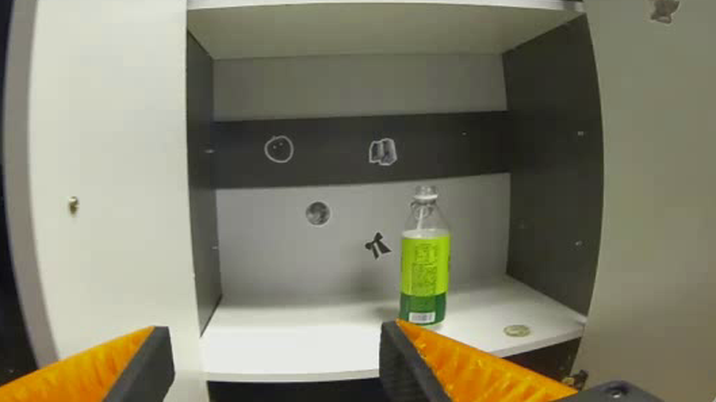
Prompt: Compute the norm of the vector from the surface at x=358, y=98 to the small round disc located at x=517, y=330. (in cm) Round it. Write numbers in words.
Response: forty-seven centimetres

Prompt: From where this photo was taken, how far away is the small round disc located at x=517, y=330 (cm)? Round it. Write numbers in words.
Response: fifty-three centimetres

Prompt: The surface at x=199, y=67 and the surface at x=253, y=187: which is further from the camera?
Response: the surface at x=253, y=187

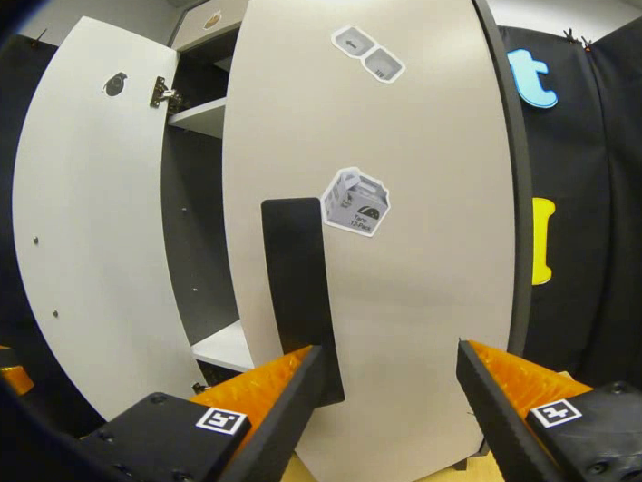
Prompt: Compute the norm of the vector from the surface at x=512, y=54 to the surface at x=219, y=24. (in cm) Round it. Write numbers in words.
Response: ninety-eight centimetres

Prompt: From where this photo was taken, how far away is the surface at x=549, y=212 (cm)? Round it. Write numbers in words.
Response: seventy-two centimetres

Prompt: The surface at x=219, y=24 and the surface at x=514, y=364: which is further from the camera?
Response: the surface at x=219, y=24

